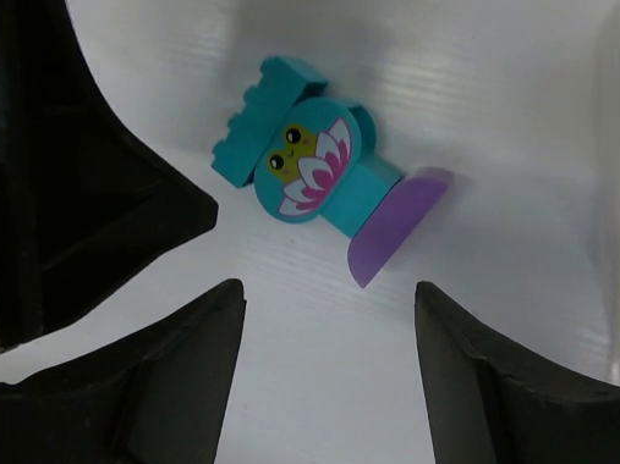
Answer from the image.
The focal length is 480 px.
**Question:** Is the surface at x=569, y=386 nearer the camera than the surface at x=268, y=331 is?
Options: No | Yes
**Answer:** Yes

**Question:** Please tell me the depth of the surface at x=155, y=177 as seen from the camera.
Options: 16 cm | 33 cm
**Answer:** 16 cm

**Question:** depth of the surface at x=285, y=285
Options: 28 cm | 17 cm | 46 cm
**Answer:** 28 cm

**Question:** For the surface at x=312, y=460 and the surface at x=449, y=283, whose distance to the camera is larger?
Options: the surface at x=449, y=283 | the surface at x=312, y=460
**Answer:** the surface at x=312, y=460

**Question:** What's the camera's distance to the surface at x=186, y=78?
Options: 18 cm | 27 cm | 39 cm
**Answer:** 27 cm

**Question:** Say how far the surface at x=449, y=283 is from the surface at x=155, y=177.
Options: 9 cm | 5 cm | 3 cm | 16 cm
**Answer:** 16 cm

